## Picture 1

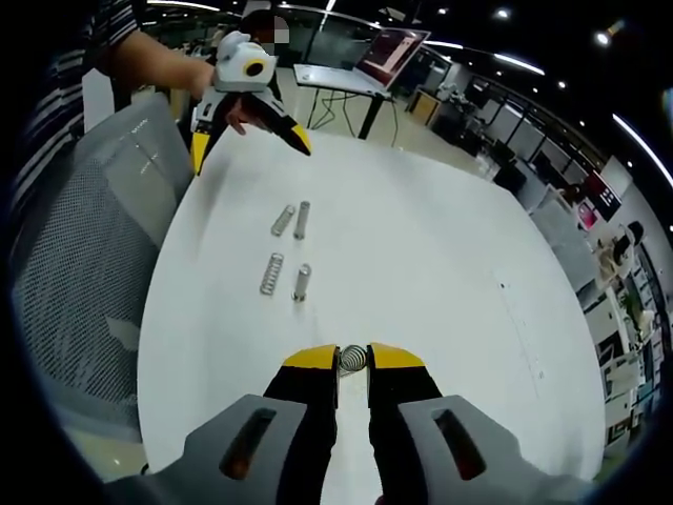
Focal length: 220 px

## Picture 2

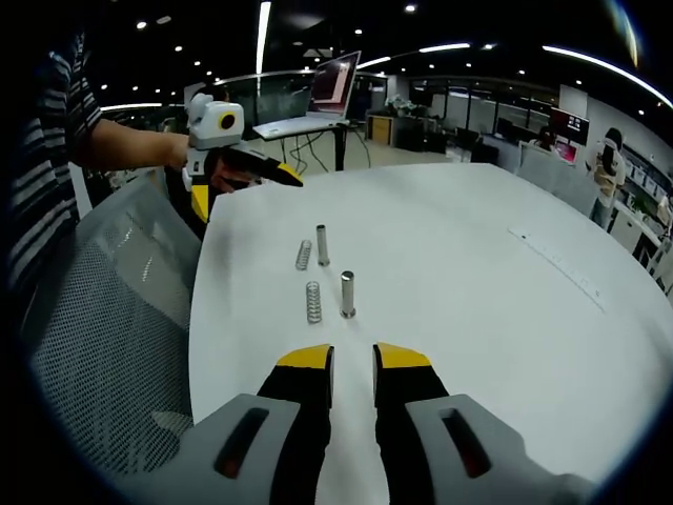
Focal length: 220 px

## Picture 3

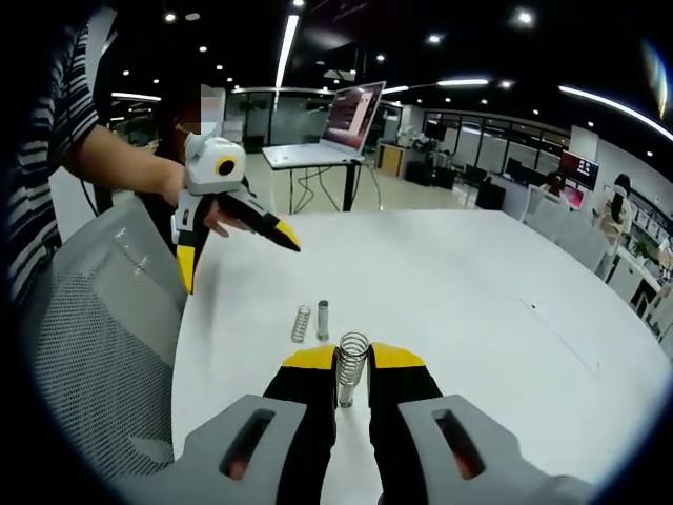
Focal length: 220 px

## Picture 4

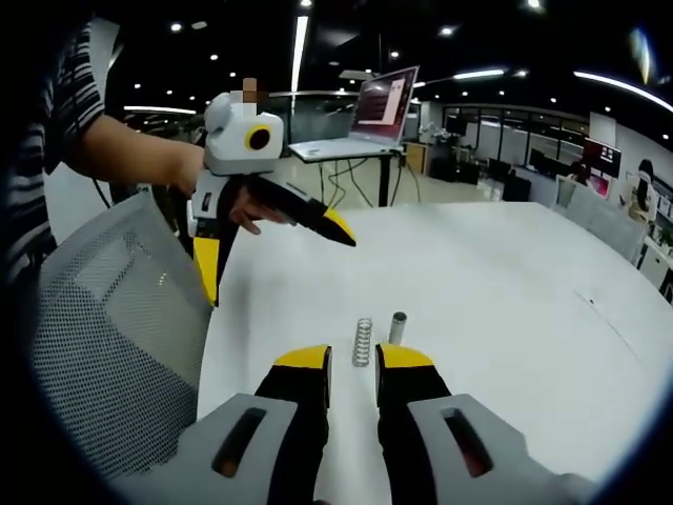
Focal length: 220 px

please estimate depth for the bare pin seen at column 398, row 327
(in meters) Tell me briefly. I'd say 0.167 m.
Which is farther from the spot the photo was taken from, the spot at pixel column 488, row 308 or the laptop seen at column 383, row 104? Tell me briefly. The more distant is the laptop seen at column 383, row 104.
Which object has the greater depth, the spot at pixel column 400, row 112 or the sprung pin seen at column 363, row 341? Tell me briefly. The spot at pixel column 400, row 112 is further.
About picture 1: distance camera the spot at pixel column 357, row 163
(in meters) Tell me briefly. The spot at pixel column 357, row 163 sits about 0.493 m away.
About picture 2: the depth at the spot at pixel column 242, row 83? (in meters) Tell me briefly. Roughly 3.768 m.
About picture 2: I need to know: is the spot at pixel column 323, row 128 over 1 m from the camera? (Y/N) N
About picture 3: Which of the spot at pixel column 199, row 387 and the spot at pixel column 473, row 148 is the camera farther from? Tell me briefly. The spot at pixel column 473, row 148, I'd say.
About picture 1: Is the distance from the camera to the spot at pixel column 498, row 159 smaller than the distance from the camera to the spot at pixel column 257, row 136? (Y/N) N
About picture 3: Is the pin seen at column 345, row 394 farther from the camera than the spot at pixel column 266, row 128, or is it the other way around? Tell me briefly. The spot at pixel column 266, row 128, it's more distant.
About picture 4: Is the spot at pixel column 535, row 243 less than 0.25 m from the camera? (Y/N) N
